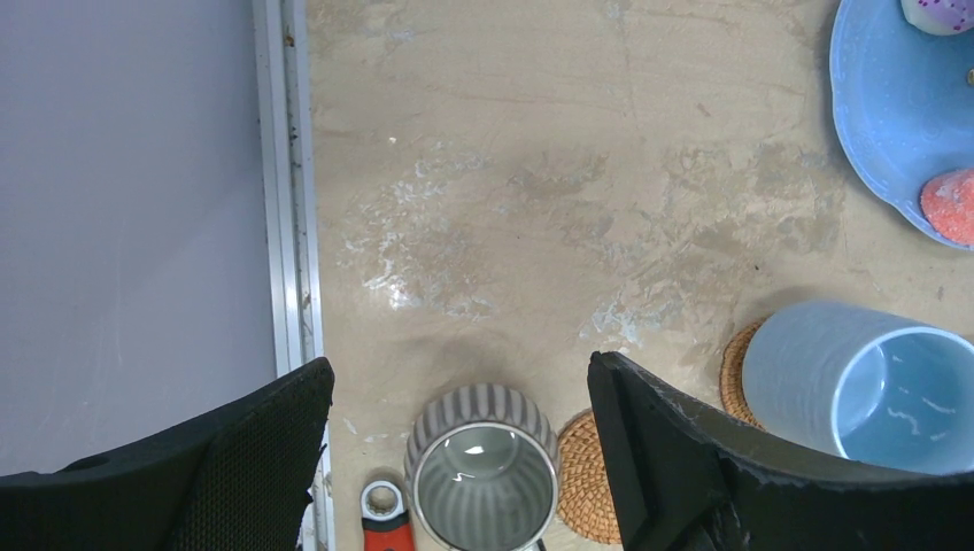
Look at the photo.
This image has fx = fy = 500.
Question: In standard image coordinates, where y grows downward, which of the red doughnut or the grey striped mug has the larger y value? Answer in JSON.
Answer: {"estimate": "the grey striped mug"}

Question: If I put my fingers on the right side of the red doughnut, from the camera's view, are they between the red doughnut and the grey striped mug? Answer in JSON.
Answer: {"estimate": "no"}

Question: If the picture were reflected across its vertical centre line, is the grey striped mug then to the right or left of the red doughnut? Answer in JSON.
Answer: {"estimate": "right"}

